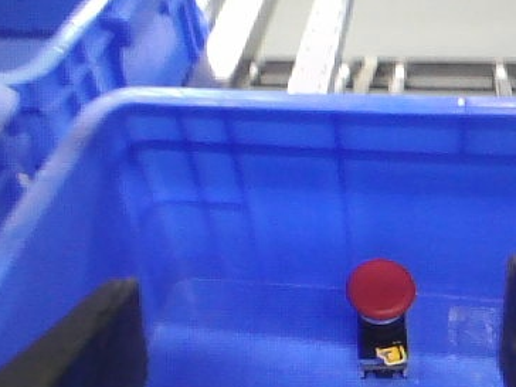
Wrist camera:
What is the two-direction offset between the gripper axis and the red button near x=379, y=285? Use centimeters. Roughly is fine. right 4 centimeters / down 14 centimeters
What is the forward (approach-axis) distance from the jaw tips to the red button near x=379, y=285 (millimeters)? ~230 millimeters
